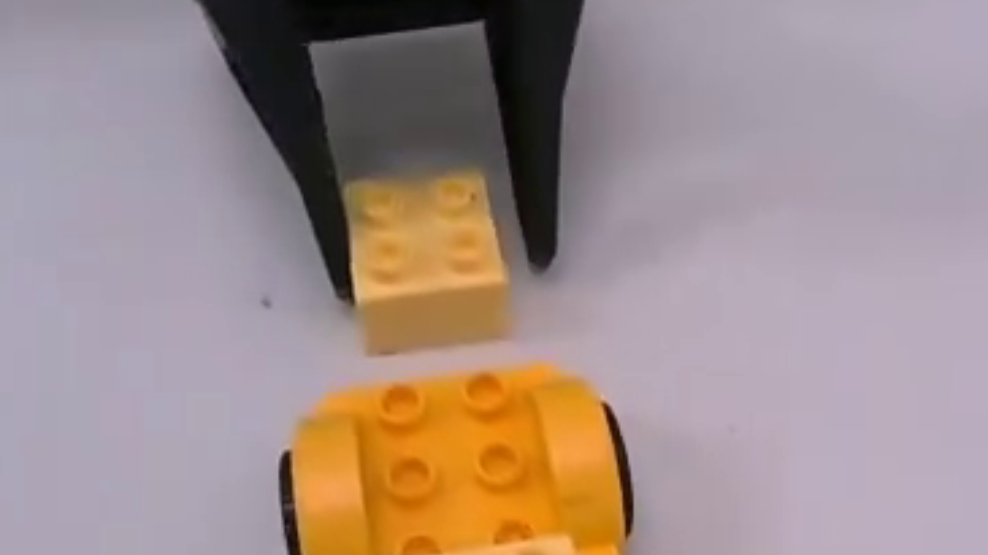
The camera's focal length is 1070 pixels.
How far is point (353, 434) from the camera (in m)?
0.19
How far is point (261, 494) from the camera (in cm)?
21.3
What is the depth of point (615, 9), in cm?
31.3
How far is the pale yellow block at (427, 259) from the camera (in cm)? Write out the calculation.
Real span: about 3.8 cm
Edges: (417, 181), (438, 345)
Span in pixels = sqrt((438 - 417)^2 + (345 - 181)^2) = 165 px
Depth = focal length * real span / span in pixels = 1070 * 3.8 / 165 = 24.6 cm
